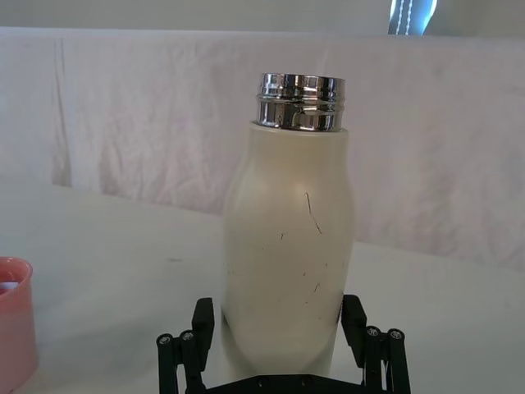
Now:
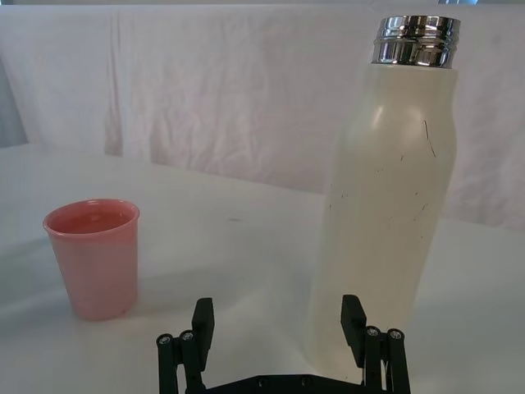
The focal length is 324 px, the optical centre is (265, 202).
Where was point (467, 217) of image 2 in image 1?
[421, 245]
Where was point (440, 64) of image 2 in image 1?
[326, 128]
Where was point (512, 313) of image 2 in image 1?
[453, 364]
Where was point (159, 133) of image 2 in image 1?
[108, 161]
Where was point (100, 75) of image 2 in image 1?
[44, 100]
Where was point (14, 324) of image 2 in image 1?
out of view
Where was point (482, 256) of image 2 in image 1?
[431, 293]
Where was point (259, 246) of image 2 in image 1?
[195, 292]
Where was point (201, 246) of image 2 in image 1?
[130, 295]
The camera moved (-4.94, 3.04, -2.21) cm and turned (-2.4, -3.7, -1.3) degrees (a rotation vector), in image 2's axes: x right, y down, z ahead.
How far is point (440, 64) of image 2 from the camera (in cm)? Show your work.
Match in image 1: (326, 128)
Lens distortion: small
Corrected for the turn = (326, 128) rotated by (2.4, 3.7, 1.3) degrees = (351, 114)
Parallax in x = 351 - 440 = -89 px
Pixels from centre = 351 - 265 = 86 px
Depth = (focal length * move right - pixels from centre * move ahead) / parallax = (324 * (-4.94) - 86 * (-2.21)) / (-89) = (-1600.56 - (-190.06)) / (-89) = -1410.5 / (-89) = 15.8 cm
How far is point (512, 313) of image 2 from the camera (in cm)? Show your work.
Match in image 1: (453, 364)
Lens distortion: small
Corrected for the turn = (453, 364) rotated by (2.4, 3.7, 1.3) degrees = (474, 358)
Parallax in y = 358 - 313 = 45 px
Pixels from centre = 358 - 202 = 156 px
Depth = (focal length * move down - pixels from centre * move ahead) / parallax = (324 * 3.04 - 156 * (-2.21)) / 45 = (984.96 - (-344.76)) / 45 = 1329.72 / 45 = 29.5 cm
